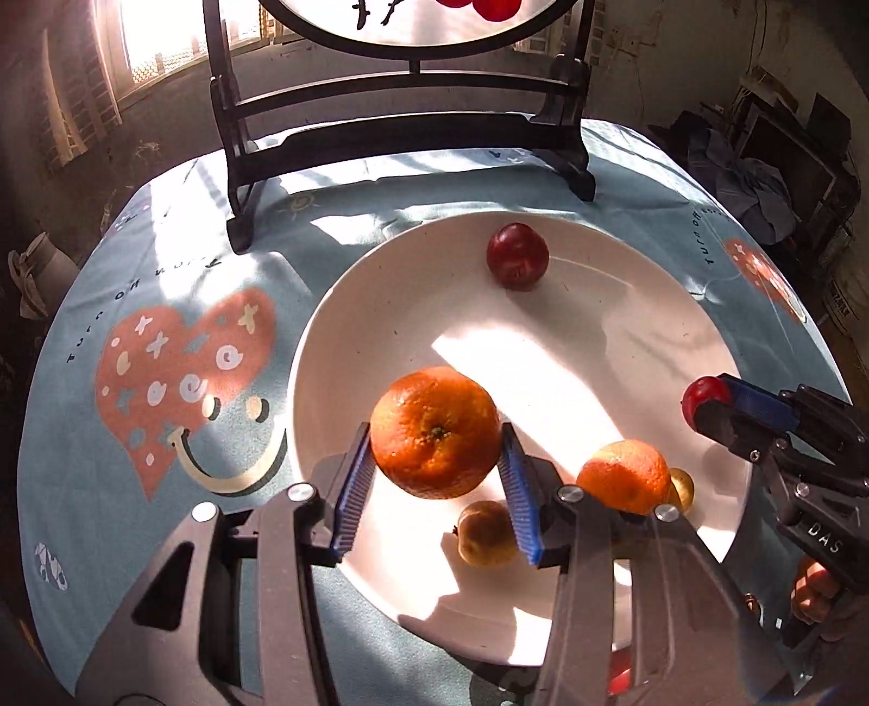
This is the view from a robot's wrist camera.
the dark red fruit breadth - 4.0 cm.
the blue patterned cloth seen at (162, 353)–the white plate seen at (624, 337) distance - 30.8 cm.
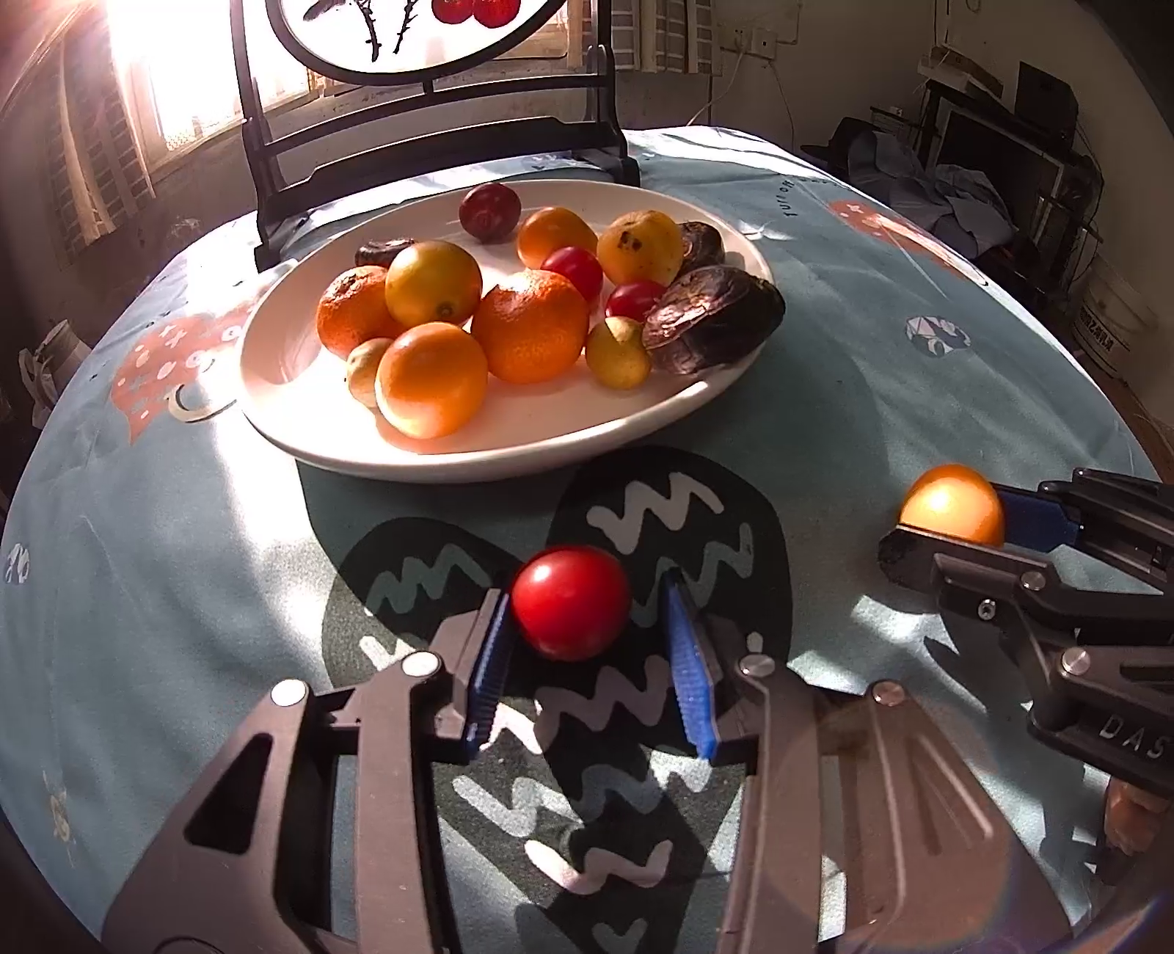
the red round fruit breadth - 3.0 cm.
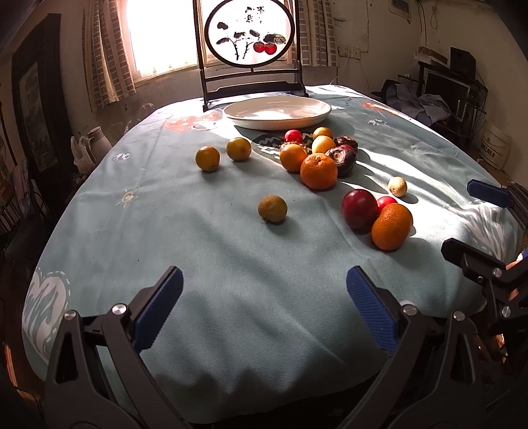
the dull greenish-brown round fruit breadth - 3.0 cm.
